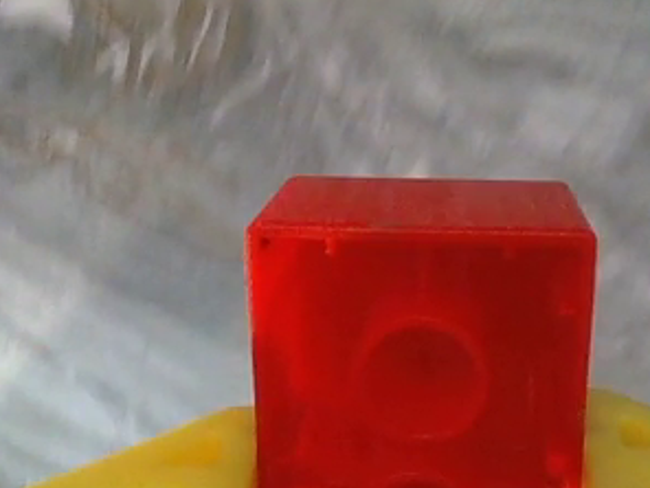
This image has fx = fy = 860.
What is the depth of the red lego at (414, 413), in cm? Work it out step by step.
Real size ≈ 2.9 cm
Opposite edges: (258, 413), (585, 413)
Apparent size = 585 − 258 = 327 px
Depth = focal length × real size / apparent size = 860 × 2.9 / 327 = 7.6 cm
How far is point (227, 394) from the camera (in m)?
0.194
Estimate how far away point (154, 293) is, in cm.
19.9
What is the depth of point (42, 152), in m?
0.207
